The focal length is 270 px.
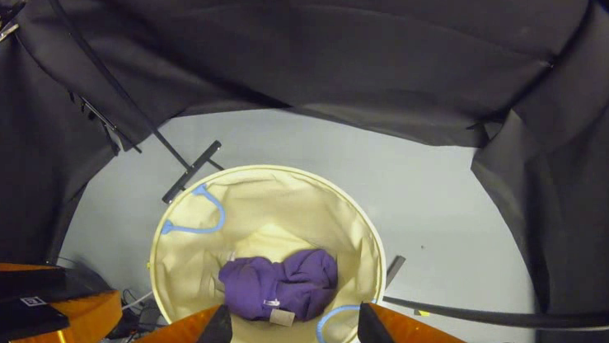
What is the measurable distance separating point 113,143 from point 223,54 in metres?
0.899

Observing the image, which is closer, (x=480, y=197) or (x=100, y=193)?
(x=480, y=197)

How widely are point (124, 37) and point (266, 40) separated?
43.0cm

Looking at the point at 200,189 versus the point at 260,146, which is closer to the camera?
the point at 200,189

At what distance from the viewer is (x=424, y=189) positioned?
85.6 centimetres

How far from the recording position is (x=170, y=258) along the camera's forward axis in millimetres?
418

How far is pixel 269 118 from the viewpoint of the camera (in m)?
1.063

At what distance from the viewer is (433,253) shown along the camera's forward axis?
74.3 centimetres

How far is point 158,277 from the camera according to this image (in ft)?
1.162

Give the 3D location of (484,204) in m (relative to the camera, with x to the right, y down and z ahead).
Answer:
(0.672, 0.116, 0.808)

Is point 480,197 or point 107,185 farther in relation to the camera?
point 107,185

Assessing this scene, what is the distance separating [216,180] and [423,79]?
672mm

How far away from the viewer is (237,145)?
1.032 m

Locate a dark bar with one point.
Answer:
[503,317]

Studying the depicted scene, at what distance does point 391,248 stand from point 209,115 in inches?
37.55

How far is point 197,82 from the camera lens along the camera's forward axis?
821mm

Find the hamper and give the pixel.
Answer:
[256,199]

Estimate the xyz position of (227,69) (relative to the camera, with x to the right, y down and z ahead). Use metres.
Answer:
(-0.233, -0.364, 0.741)

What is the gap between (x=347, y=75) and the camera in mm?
740
